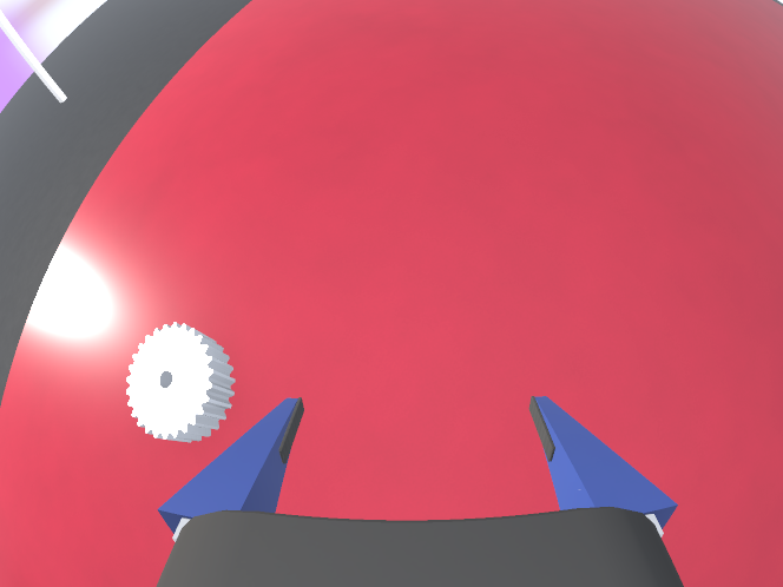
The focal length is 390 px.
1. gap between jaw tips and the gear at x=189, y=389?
around 7.9 centimeters
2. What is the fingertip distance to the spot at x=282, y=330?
around 6.3 centimeters
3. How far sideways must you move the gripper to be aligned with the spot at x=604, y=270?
right 7.4 centimeters
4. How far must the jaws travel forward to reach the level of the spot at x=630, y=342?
around 2.6 centimeters
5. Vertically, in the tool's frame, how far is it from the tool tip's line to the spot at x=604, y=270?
up 2.5 centimeters
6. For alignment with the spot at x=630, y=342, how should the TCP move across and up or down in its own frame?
right 7.9 centimeters / up 0.4 centimeters
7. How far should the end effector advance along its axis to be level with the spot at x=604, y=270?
around 4.7 centimeters
